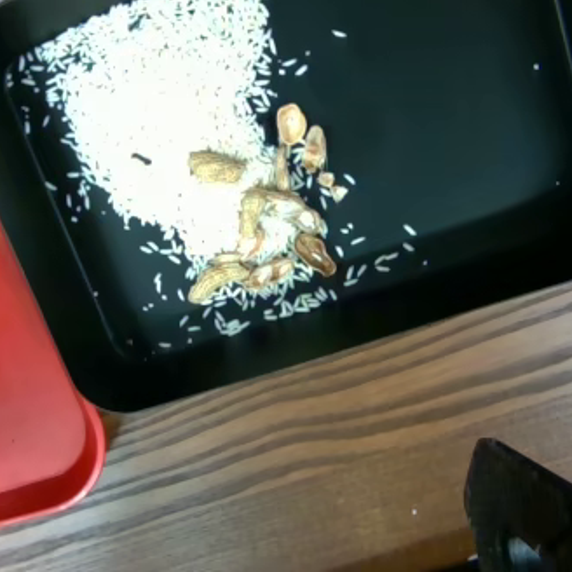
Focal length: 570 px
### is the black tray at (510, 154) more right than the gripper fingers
yes

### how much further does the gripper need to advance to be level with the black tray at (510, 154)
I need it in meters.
It's 0.182 m.

